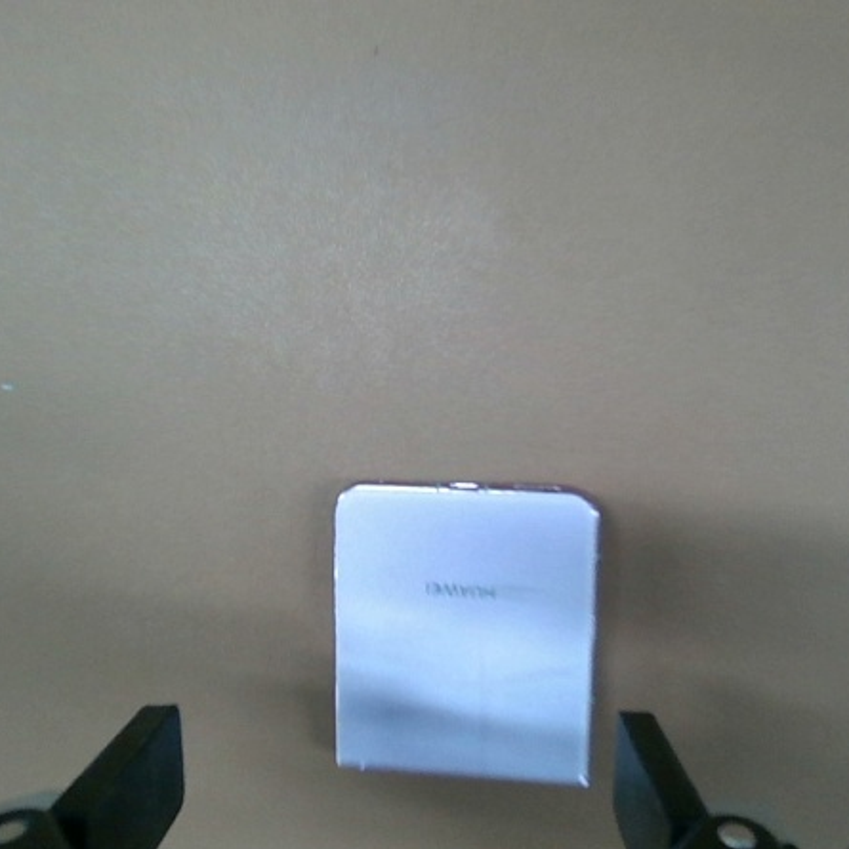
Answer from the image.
The hand-frame displacement from the fingertips to the phone is 1 centimetre right, 2 centimetres up and 5 centimetres forward.
